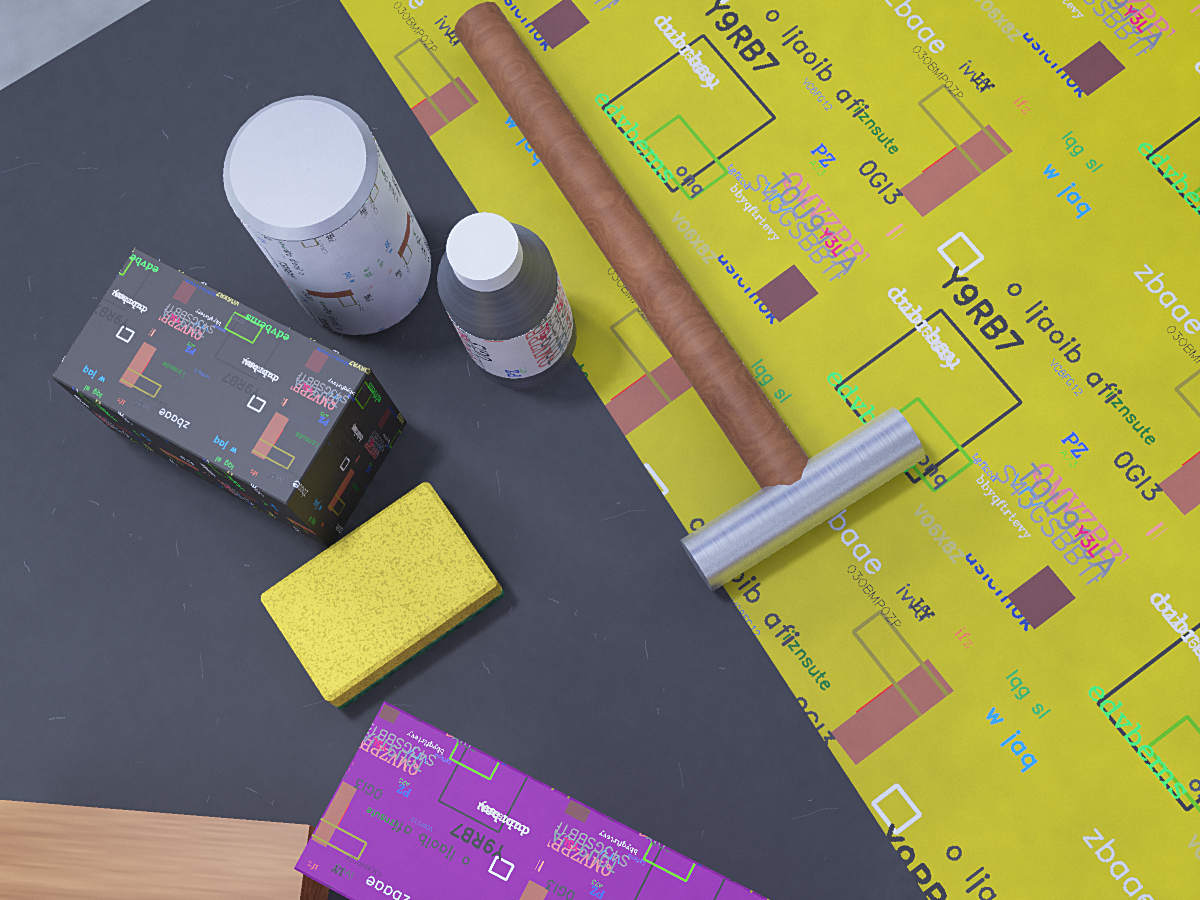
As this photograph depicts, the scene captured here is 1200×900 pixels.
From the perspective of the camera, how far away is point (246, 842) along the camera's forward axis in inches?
33.07

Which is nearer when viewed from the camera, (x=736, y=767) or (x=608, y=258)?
(x=736, y=767)

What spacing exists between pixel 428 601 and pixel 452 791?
0.225m

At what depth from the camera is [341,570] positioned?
891 millimetres

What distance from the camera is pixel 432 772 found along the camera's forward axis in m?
0.667

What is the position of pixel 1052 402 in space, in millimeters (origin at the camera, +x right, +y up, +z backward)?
(201, 21, -902)

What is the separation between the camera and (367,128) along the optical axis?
33.34 inches

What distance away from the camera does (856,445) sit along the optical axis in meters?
0.879

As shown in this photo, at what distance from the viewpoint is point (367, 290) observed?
899 mm

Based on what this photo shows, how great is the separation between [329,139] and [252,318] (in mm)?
87

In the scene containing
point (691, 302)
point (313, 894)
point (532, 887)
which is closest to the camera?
point (532, 887)

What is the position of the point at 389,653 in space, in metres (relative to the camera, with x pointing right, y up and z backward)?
(-0.091, -0.088, -0.878)

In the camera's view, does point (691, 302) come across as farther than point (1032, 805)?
Yes

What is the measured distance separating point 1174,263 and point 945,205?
10.6 centimetres

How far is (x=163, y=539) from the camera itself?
3.054 ft

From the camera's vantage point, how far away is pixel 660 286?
2.990 feet

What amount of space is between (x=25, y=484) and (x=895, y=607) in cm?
40.5
